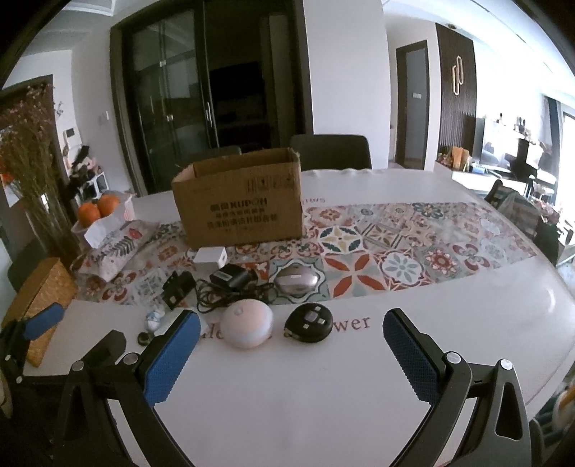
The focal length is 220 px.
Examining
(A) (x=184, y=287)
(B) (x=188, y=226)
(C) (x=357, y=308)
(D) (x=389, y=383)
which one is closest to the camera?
(D) (x=389, y=383)

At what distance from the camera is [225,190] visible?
1.144 feet

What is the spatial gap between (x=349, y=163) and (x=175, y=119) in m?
1.401

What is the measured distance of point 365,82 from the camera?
1.169 metres

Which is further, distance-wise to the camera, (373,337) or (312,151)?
(312,151)

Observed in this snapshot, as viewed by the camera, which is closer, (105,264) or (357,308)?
(357,308)

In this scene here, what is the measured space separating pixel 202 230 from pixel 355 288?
0.289 meters

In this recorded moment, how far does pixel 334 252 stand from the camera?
15.43 inches

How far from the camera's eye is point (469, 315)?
24.2 cm

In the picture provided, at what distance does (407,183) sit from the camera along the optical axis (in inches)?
25.44

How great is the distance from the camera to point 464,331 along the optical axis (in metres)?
0.224

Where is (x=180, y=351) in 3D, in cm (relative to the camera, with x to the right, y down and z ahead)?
(-4.9, 4.7, 8.2)

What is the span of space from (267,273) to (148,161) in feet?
5.981

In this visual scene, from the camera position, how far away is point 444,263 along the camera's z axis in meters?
0.337

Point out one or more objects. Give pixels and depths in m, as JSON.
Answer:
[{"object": "pink dome", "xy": [246, 323], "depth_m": 0.247}, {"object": "black round gadget", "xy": [309, 321], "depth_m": 0.249}]

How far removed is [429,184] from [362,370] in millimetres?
692

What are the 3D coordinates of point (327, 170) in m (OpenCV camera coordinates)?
(0.130, -0.277, 0.761)

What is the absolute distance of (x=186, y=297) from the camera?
32.5 cm
